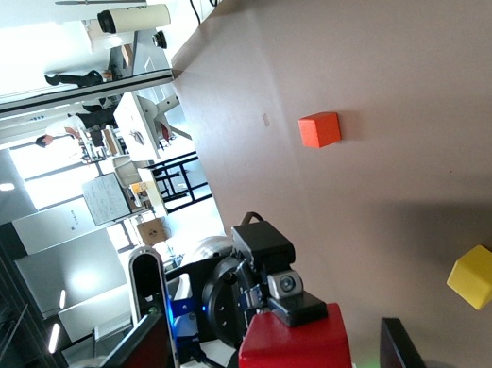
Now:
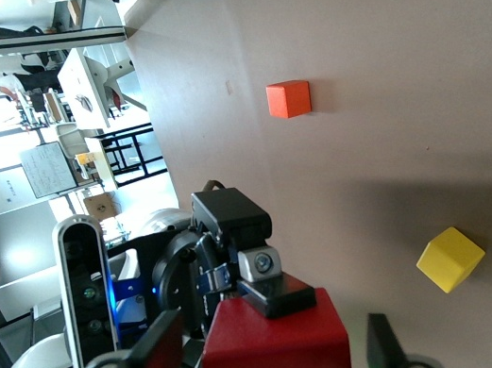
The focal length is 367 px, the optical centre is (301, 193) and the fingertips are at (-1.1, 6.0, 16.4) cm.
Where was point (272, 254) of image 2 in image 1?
[294, 276]
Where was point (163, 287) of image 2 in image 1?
[211, 305]
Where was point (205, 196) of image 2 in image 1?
[242, 229]
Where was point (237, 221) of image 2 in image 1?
[267, 250]
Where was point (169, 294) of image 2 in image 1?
[216, 311]
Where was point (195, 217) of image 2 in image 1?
[235, 246]
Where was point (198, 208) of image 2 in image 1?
[237, 239]
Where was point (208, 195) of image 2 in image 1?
[244, 229]
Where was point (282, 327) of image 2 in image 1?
[299, 333]
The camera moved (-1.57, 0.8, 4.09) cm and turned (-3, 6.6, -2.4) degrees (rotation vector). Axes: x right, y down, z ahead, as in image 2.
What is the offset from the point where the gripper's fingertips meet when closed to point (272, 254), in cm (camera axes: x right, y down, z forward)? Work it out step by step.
Same point in image 1: (294, 276)
Lens distortion: small
With the camera's turn undone = (294, 276) rotated by (3, -6.6, 2.4) degrees = (249, 255)
Disparity in x = 249 - 272 = -23 px
Pixels from centre = 249 - 301 = -52 px
Depth = (focal length * move right - pixels from centre * move ahead) / disparity = (367 * (-1.57) - (-52) * 4.09) / (-23) = (-576.19 - (-212.68)) / (-23) = -363.51 / (-23) = 15.8 cm
Right of the camera = (x - centre x) * depth / focal length = (272 - 301) * 15.8 / 367 = -1.2 cm
Down from the camera = (y - centre y) * depth / focal length = (254 - 193) * 15.8 / 367 = 2.6 cm
Offset = (right, down, depth) - fingertips = (-1.2, 2.6, 15.8) - (-1.1, 6.0, 16.4) = (-0.1, -3.4, -0.6) cm
If I closed now, would that point be between the fingertips? no
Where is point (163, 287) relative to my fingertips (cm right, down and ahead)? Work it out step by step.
Same point in image 1: (211, 305)
Lens distortion: small
With the camera's turn undone = (211, 305) rotated by (3, -6.6, 2.4) degrees = (162, 283)
Disparity in y = 283 - 287 = -4 px, too small to triangulate
Estimated depth ~ 25.2 cm
Right of the camera = (x - centre x) * depth / focal length = (163 - 301) * 25.2 / 367 = -9.5 cm
Down from the camera = (y - centre y) * depth / focal length = (287 - 193) * 25.2 / 367 = 6.5 cm
Offset = (right, down, depth) - fingertips = (-9.5, 6.5, 25.2) - (-1.1, 6.0, 16.4) = (-8.4, 0.5, 8.8) cm
If I closed now, would that point be between the fingertips? no
